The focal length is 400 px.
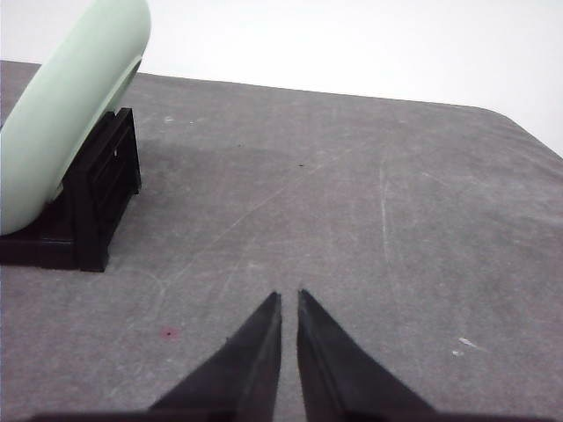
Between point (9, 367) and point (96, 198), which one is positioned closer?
point (9, 367)

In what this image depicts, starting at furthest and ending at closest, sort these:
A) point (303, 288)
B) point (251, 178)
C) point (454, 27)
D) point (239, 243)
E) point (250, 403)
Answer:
point (454, 27), point (251, 178), point (239, 243), point (303, 288), point (250, 403)

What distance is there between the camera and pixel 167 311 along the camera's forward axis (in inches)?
10.27

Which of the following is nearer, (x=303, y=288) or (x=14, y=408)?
(x=14, y=408)

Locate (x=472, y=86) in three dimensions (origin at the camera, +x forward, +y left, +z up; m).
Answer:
(0.681, -0.312, 0.210)

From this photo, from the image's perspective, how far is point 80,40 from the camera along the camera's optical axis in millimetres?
200

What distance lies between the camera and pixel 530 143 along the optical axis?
60.3 cm

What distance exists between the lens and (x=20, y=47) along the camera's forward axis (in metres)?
0.644

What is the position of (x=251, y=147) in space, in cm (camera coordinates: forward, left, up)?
(48.3, 4.6, 7.6)

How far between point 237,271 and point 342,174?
0.654 feet

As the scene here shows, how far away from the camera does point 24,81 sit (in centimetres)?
58.0

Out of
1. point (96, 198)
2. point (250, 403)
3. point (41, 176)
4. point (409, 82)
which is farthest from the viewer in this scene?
point (409, 82)

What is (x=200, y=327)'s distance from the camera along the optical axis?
253mm

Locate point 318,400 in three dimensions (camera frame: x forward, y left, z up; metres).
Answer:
(0.083, -0.006, -0.040)

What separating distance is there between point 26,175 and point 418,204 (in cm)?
33.9

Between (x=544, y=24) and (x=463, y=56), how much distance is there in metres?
0.129

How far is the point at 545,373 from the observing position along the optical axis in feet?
0.828

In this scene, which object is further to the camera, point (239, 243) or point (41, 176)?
point (239, 243)

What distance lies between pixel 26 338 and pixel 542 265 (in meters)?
0.392

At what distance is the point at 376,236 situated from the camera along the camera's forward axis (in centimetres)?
35.6

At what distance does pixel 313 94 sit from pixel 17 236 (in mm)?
523

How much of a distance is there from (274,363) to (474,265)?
287 mm

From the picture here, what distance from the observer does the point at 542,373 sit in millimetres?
253
